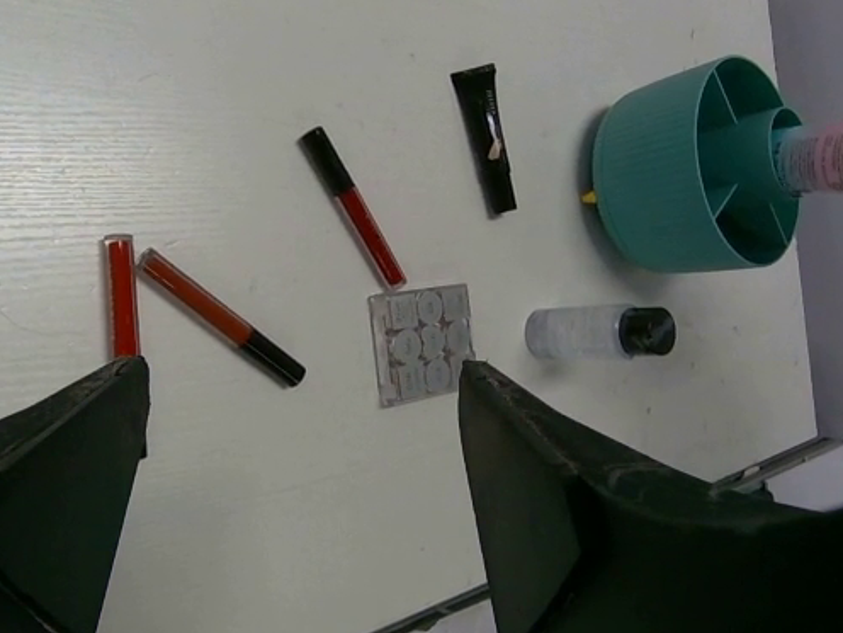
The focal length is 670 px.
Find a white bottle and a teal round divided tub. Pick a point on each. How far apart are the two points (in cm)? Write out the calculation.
White bottle: pixel (611, 330), depth ≈ 40.9 cm
Teal round divided tub: pixel (694, 199), depth ≈ 42.1 cm
Gap across the image ≈ 10.1 cm
Depth gap = 42.1 − 40.9 = 1.2 cm
Distance = √(gap across the image² + depth gap²) = √(10.1² + 1.2²) = 10.2 cm
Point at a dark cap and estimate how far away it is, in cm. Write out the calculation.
Position in the image: (648, 327)
Edge pixels: (619, 331), (675, 331)
Size in pixels = 675 − 619 = 56 px
True size ≈ 3.3 cm
Distance from the camera = focal length × true size / size in pixels = 670 × 3.3 / 56 = 39.5 cm
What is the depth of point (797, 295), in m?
0.695
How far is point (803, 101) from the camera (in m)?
0.725
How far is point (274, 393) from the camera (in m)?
0.354
